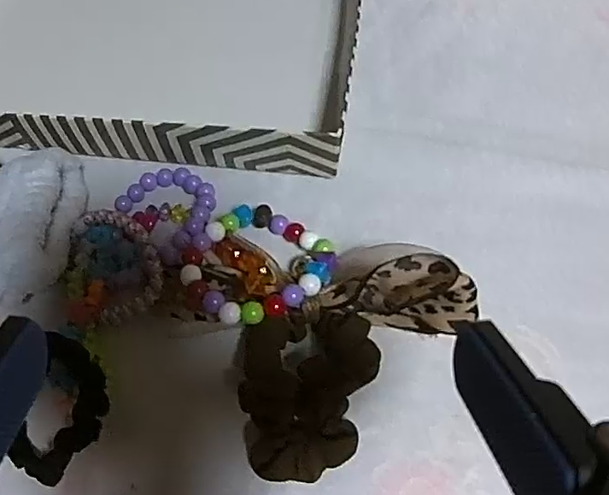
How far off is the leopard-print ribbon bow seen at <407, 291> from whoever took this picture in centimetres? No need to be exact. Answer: 20
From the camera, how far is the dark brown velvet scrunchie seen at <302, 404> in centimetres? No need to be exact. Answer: 20
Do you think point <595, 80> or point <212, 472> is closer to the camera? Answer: point <212, 472>
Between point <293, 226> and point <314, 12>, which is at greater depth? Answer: point <314, 12>
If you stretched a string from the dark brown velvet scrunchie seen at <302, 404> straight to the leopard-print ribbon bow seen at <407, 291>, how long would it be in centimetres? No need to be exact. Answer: 6
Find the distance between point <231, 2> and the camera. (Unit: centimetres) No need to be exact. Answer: 34
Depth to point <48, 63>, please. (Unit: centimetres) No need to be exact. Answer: 31
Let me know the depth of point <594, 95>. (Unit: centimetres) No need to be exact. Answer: 30
